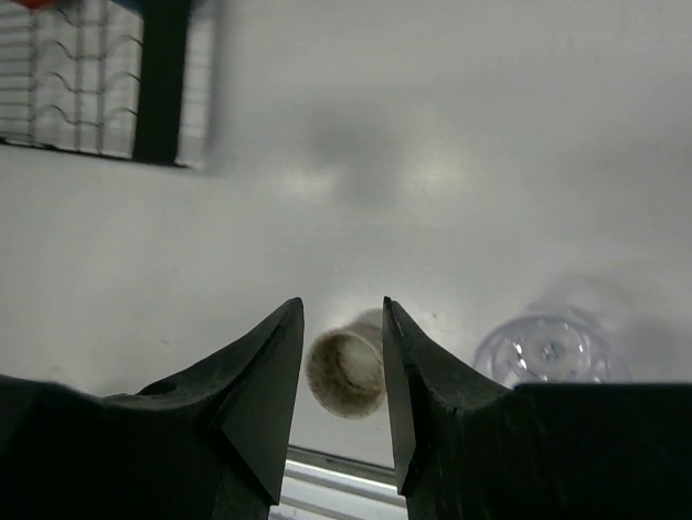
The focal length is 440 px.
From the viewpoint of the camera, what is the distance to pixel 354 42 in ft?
1.18

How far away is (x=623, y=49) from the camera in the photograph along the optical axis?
0.28 m

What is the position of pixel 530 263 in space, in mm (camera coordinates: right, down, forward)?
(134, 2, 310)

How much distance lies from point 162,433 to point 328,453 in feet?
1.27

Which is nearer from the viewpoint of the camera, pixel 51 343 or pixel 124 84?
pixel 124 84

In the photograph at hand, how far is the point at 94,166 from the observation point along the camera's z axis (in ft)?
1.70

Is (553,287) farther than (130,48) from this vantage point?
No

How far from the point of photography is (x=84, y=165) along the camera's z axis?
0.52 m

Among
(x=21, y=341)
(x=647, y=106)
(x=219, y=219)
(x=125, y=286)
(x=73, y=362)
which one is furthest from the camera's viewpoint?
(x=21, y=341)

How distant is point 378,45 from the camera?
0.35 meters

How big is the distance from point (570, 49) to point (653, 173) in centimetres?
10.1

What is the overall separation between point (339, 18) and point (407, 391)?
0.36 m

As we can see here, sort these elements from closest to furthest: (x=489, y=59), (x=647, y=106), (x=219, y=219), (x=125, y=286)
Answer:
(x=647, y=106) < (x=489, y=59) < (x=219, y=219) < (x=125, y=286)

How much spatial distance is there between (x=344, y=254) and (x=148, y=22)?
25.8 centimetres

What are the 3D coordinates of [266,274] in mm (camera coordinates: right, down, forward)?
(-76, 14, 417)

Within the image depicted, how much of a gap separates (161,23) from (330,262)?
25.6 centimetres

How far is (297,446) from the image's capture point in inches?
16.38

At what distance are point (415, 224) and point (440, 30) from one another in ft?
0.49

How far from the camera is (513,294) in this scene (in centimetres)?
31.7

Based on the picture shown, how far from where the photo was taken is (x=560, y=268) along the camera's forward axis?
0.990ft

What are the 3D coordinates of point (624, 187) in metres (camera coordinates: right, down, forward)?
(0.185, -0.048, 0.281)

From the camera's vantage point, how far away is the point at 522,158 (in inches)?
12.11

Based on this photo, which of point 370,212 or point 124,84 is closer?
point 370,212
